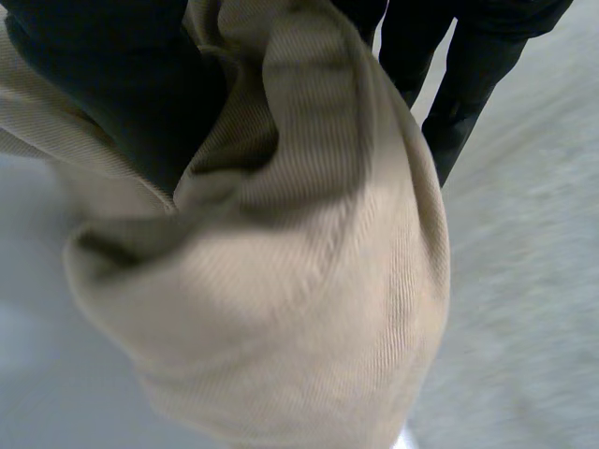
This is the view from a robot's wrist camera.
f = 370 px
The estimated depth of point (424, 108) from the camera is 63 centimetres.
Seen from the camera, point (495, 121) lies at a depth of 58 centimetres.
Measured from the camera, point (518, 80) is 58 centimetres away.
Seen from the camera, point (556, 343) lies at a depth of 49 centimetres.
